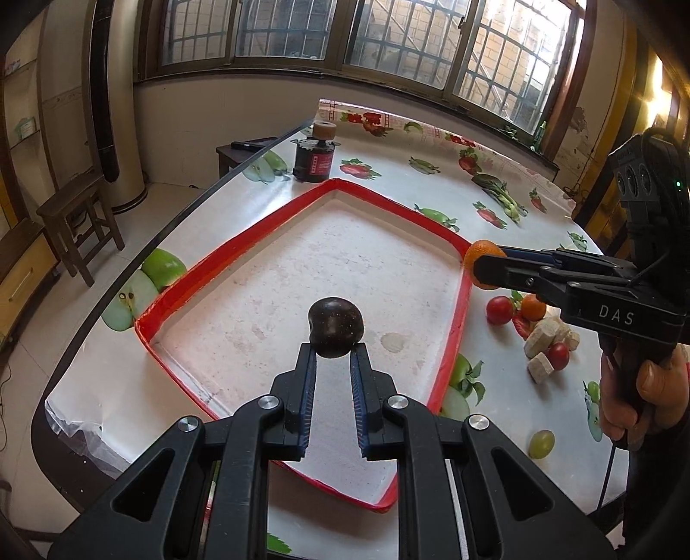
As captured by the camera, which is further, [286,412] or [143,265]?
[143,265]

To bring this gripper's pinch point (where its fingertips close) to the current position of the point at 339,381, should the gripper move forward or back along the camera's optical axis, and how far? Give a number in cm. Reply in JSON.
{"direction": "forward", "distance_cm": 5.3}

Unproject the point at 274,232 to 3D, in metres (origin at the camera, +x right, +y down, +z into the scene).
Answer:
(-0.059, -0.052, 0.269)

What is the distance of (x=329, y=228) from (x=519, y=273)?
217mm

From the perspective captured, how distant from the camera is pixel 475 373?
0.206 metres

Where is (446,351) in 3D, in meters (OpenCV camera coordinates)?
(0.095, 0.057, 0.201)

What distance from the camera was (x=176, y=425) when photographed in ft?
0.203

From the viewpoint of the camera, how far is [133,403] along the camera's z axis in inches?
5.25

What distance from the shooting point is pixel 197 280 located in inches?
7.76

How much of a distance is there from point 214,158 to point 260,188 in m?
1.491

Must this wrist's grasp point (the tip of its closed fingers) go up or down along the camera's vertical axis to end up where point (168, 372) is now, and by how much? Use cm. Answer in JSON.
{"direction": "down", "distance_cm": 1.9}

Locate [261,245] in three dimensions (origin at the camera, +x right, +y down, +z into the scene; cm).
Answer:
(-7.0, -3.8, 25.8)

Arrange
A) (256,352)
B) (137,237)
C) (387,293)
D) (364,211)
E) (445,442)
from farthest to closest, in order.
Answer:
(137,237), (364,211), (387,293), (256,352), (445,442)

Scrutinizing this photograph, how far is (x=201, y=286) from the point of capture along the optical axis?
20.3 centimetres

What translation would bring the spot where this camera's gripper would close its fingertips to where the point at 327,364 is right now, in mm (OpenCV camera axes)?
(-3, 26, 61)

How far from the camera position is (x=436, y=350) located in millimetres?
217

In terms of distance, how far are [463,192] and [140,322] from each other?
1.888 ft

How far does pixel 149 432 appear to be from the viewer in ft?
0.411

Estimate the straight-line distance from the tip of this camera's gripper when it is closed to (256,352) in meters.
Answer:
0.080

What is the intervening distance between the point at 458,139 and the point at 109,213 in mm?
1578

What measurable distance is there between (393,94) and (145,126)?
5.444ft

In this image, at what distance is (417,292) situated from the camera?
25.9 cm

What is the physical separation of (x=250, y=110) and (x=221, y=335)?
150.9cm

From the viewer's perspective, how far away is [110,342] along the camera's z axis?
147mm

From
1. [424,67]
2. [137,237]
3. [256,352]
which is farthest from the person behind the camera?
[137,237]

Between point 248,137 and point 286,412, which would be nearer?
point 286,412

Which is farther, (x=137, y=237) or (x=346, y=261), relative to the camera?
(x=137, y=237)
